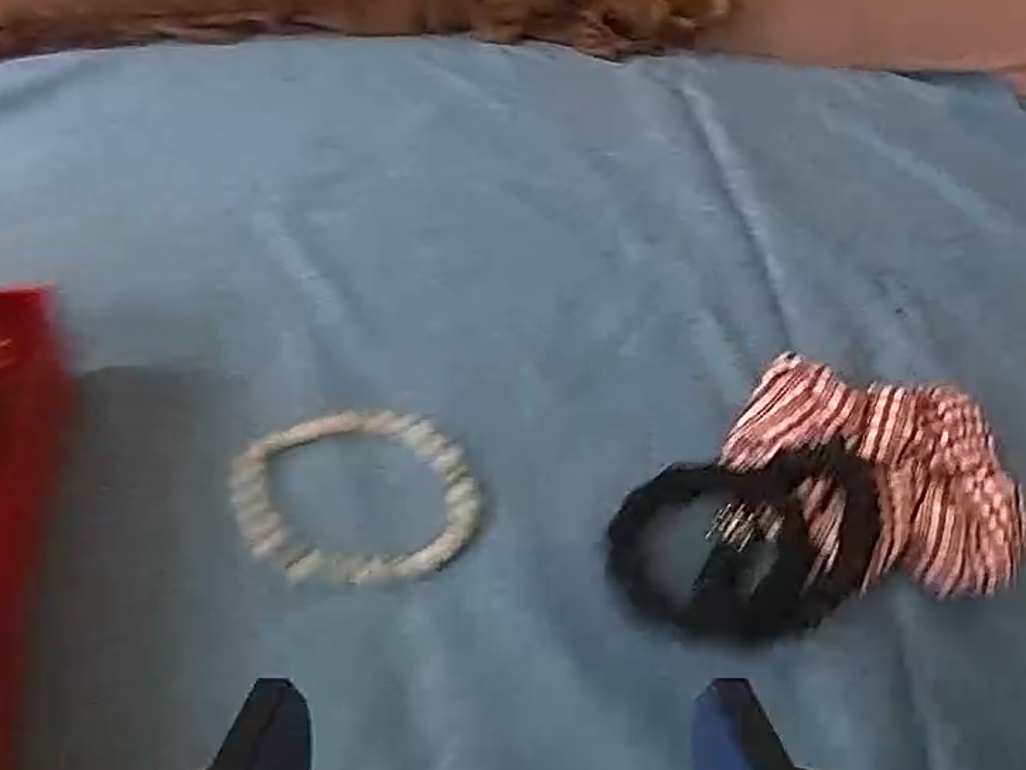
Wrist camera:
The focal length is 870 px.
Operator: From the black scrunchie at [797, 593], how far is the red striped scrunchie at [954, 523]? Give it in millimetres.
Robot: 57 mm
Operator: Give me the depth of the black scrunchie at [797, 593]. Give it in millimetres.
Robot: 209 mm
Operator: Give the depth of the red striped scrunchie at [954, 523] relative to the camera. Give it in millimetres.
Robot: 221 mm
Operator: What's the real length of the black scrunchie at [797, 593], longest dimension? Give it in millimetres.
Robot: 72 mm
